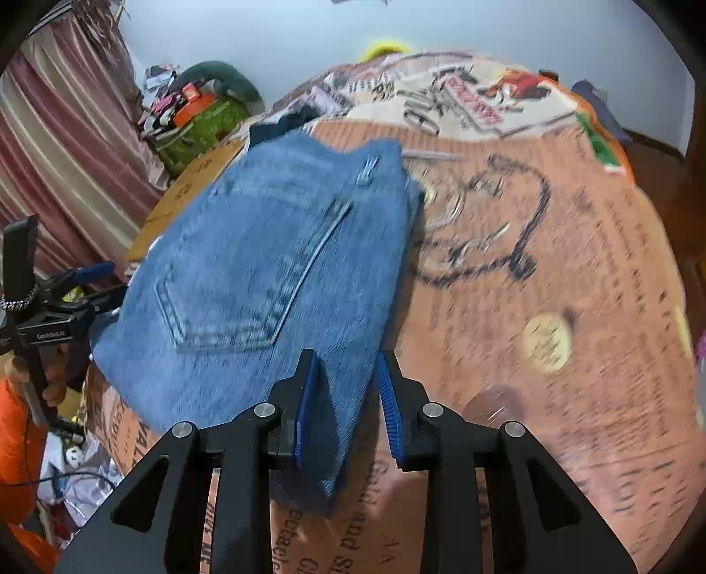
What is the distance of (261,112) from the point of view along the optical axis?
1.537m

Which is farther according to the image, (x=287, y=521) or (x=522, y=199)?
(x=522, y=199)

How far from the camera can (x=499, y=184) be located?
0.238 m

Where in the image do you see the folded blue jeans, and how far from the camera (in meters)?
[264,274], 0.159 meters

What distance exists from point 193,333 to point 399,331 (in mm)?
124

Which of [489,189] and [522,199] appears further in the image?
[489,189]

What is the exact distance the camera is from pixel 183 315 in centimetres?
14.3

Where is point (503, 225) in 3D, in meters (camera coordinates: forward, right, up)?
(0.210, 0.142, 0.060)

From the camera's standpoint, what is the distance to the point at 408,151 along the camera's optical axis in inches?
12.59

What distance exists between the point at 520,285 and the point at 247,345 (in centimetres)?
18.0

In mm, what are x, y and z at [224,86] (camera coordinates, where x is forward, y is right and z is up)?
(1221, -758, 1291)

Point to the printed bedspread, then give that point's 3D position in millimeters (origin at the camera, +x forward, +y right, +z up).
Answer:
[550, 265], at (159, 153, 20)

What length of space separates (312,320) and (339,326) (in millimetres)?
15

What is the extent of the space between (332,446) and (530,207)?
0.813ft

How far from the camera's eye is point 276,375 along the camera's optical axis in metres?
0.122

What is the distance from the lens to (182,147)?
1349 millimetres

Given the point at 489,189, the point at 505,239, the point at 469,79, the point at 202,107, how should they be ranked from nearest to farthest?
the point at 505,239
the point at 489,189
the point at 469,79
the point at 202,107

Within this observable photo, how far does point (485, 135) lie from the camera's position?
31.4cm

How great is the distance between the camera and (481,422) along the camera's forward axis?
0.118 m
